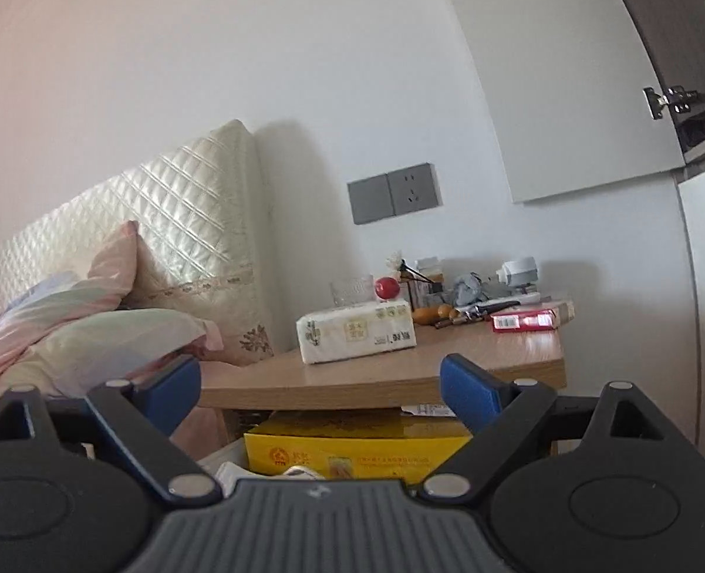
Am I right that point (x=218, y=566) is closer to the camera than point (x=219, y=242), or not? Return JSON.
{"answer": true}

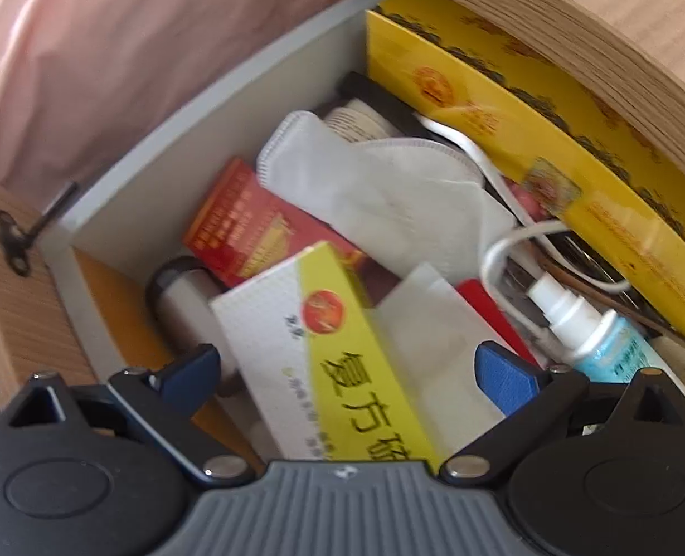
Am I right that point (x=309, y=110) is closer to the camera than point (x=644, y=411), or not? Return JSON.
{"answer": false}

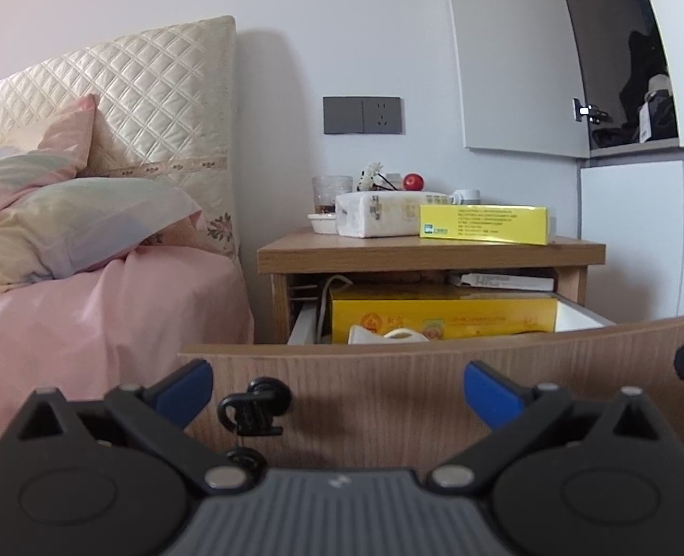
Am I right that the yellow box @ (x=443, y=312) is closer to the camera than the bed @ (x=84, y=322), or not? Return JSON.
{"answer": false}

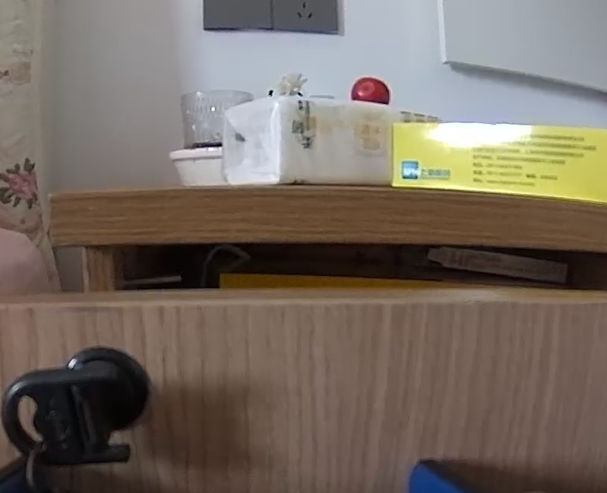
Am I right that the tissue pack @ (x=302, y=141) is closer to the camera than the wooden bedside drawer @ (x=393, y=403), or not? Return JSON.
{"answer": false}

